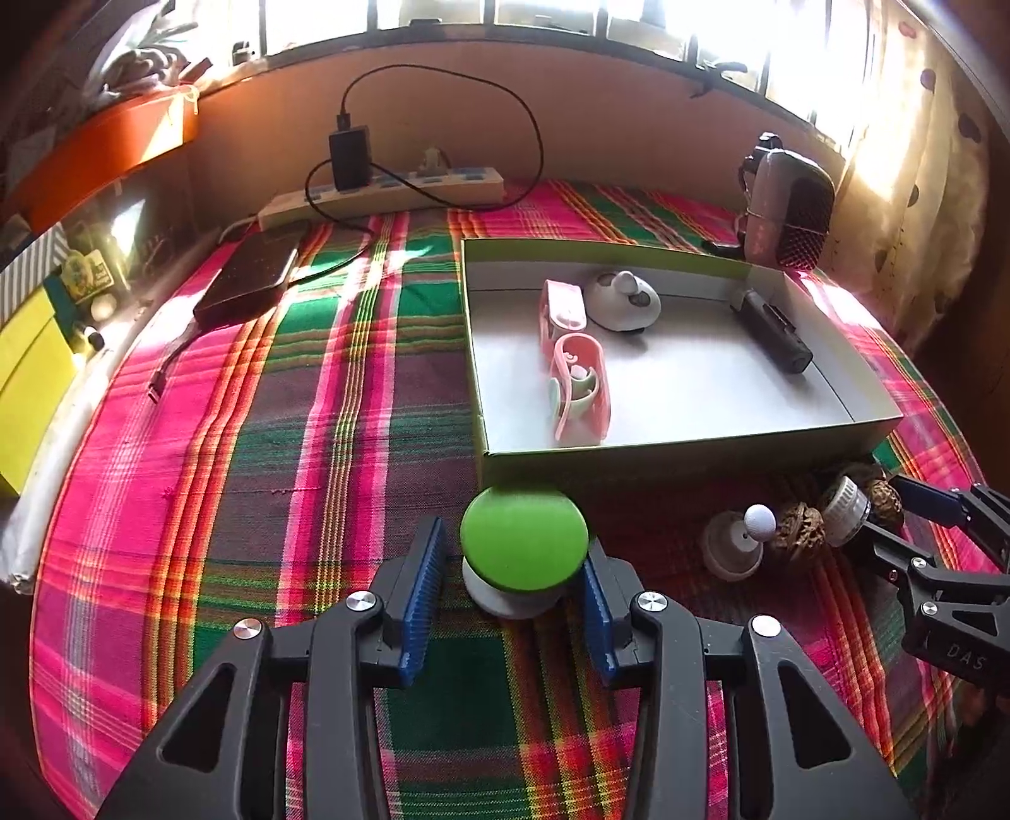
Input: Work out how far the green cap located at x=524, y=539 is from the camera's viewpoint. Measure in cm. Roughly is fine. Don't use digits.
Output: ten centimetres
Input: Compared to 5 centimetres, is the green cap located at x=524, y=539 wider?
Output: no
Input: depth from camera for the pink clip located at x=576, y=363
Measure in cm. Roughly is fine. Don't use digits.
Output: sixteen centimetres
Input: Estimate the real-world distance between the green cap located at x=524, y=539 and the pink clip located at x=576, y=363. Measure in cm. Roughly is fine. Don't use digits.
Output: nine centimetres
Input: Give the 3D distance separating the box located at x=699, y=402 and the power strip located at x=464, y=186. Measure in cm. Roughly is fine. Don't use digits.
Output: thirty centimetres
